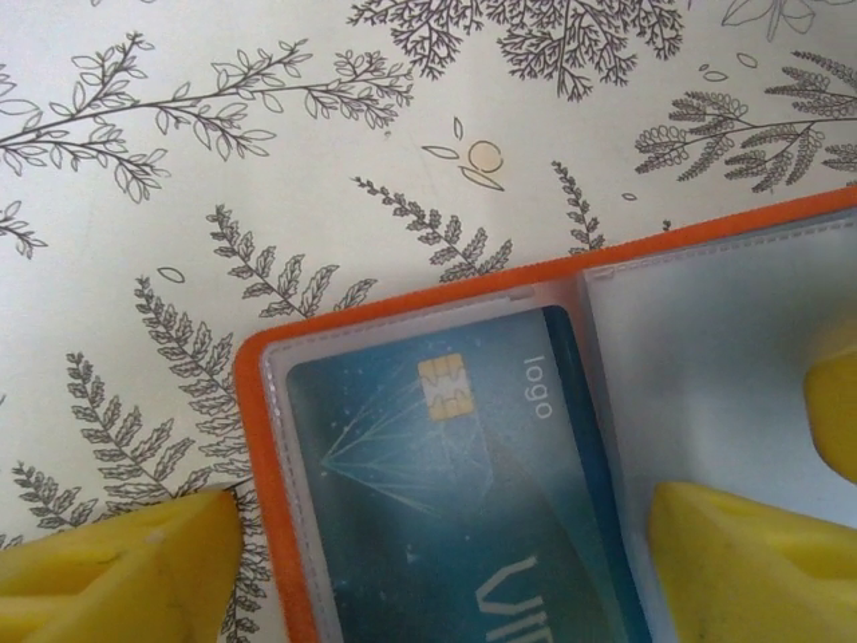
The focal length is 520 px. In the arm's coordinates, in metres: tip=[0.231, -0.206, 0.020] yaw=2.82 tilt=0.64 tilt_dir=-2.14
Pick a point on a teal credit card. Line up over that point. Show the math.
Teal credit card: at (442, 469)
Where the gripper would land: (443, 513)
Gap right in the picture ≈ -0.001 m
Gap up in the picture ≈ 0.008 m
Picture right, in the arm's axes = (cos(yaw), sin(yaw)) = (cos(2.82), sin(2.82)) = (-0.949, 0.316)
Picture up, in the arm's axes = (-sin(yaw), cos(yaw)) = (-0.316, -0.949)
Move = gap right * picture right + gap up * picture up = -0.001 * (-0.949, 0.316) + 0.008 * (-0.316, -0.949) = (-0.002, -0.008) m
Goal = tip + move = (0.231, -0.206) + (-0.002, -0.008) = (0.229, -0.214) m
Distance to move = sqrt((-0.002)^2 + (-0.008)^2) = 0.008 m
Lined up to begin with (within 0.02 m)? 0.008 < 0.02, so yes
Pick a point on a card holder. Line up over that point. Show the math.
Card holder: at (257, 403)
Where the gripper would land: (443, 513)
Gap right in the picture ≈ -0.034 m
Gap up in the picture ≈ 0.020 m
Picture right, in the arm's axes = (cos(yaw), sin(yaw)) = (cos(2.82), sin(2.82)) = (-0.949, 0.316)
Picture up, in the arm's axes = (-sin(yaw), cos(yaw)) = (-0.316, -0.949)
Move = gap right * picture right + gap up * picture up = -0.034 * (-0.949, 0.316) + 0.020 * (-0.316, -0.949) = (0.026, -0.030) m
Goal = tip + move = (0.231, -0.206) + (0.026, -0.030) = (0.257, -0.236) m
Distance to move = sqrt(0.026^2 + (-0.030)^2) = 0.040 m
Lined up to begin with (within 0.02 m)? 0.040 >= 0.02, so no
